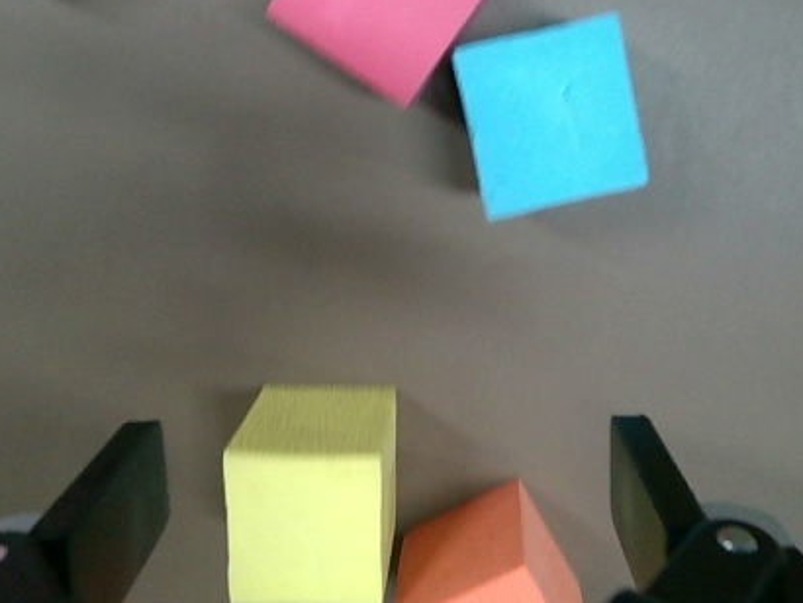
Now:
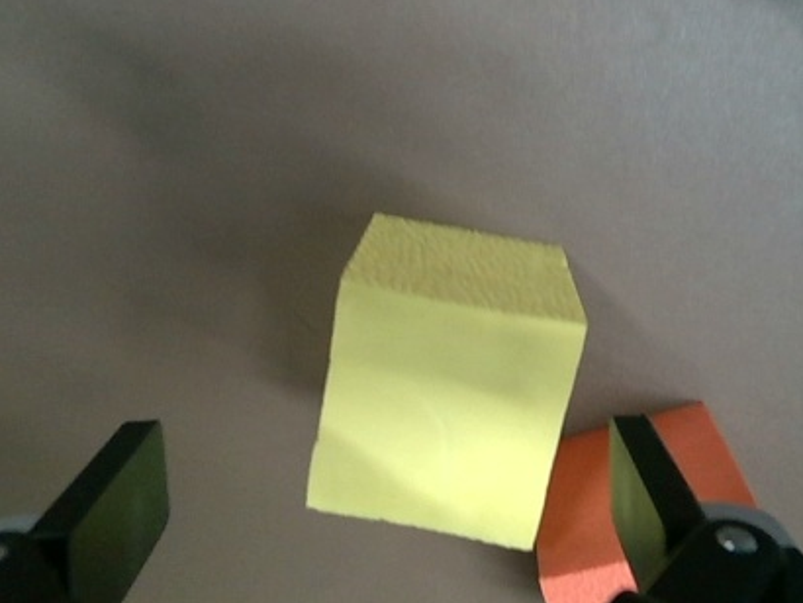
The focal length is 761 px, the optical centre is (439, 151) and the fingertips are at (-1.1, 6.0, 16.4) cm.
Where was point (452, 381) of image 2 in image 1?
[306, 508]
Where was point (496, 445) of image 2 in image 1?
[342, 545]
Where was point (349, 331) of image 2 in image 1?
[235, 486]
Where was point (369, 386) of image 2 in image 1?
[254, 520]
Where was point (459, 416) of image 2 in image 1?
[314, 530]
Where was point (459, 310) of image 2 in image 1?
[299, 461]
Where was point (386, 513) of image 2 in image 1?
[283, 601]
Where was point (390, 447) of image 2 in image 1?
[276, 557]
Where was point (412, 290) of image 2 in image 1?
[270, 451]
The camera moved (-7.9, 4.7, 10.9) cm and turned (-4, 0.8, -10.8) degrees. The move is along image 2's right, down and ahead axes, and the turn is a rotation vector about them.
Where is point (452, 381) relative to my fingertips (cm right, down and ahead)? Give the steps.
Match in image 1: (306, 508)
Lens distortion: small
With the camera's turn undone = (306, 508) rotated by (4, -0.8, 10.8) degrees = (241, 415)
Disparity in x = 241 − 452 = -211 px
Pixels from centre = 241 − 439 = -198 px
Depth = (focal length × move right − pixels from centre × move ahead) / disparity = (761 × (-7.9) − (-198) × 10.9) / (-211) = (-6011.9 − (-2158.2)) / (-211) = -3853.7 / (-211) = 18.3 cm
Right of the camera = (x − centre x) × depth / focal length = (452 − 439) × 18.3 / 761 = 0.3 cm
Down from the camera = (y − centre y) × depth / focal length = (381 − 151) × 18.3 / 761 = 5.5 cm
From the fingertips = (right, down, depth) − fingertips = (0.3, 5.5, 18.3) − (-1.1, 6.0, 16.4) = (1.4, -0.5, 1.9) cm
Would the fingertips close on that exact spot? no
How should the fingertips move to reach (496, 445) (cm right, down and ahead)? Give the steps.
Match in image 1: (342, 545)
Lens distortion: small
With the camera's turn undone = (342, 545) rotated by (4, -0.8, 10.8) degrees = (269, 456)
Disparity in x = 269 − 496 = -227 px
Pixels from centre = 269 − 439 = -170 px
Depth = (focal length × move right − pixels from centre × move ahead) / disparity = (761 × (-7.9) − (-170) × 10.9) / (-227) = (-6011.9 − (-1853)) / (-227) = -4158.9 / (-227) = 18.3 cm
Right of the camera = (x − centre x) × depth / focal length = (496 − 439) × 18.3 / 761 = 1.4 cm
Down from the camera = (y − centre y) × depth / focal length = (445 − 151) × 18.3 / 761 = 7.1 cm
From the fingertips = (right, down, depth) − fingertips = (1.4, 7.1, 18.3) − (-1.1, 6.0, 16.4) = (2.5, 1.1, 1.9) cm
Would the fingertips close on that exact spot? no
